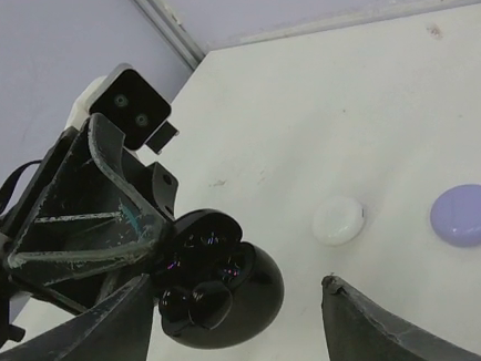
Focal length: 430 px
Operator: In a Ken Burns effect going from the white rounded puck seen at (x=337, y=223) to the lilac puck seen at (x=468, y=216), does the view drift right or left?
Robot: Right
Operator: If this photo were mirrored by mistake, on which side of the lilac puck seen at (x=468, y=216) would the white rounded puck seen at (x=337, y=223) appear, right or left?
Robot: Right
